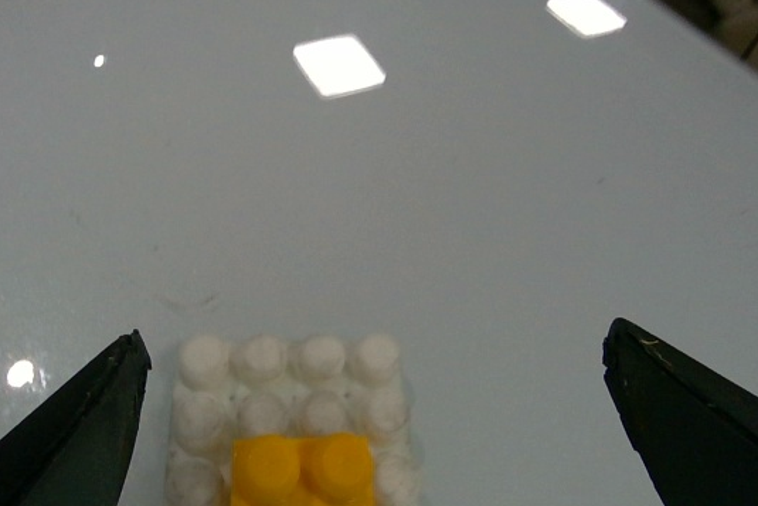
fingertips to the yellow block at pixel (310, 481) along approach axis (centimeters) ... 6.6
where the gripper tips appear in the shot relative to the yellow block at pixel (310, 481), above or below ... above
